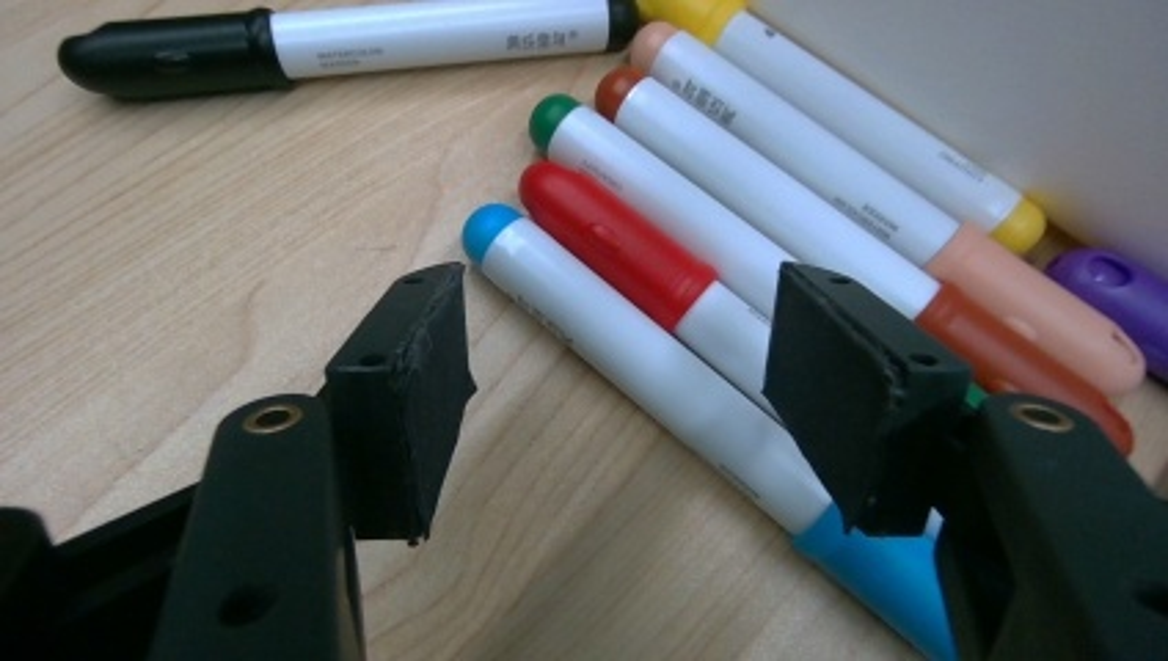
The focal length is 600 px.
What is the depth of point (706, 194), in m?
0.135
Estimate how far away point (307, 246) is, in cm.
13.3
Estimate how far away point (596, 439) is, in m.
0.122
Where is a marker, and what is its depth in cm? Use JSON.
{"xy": [706, 414], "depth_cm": 11.2}
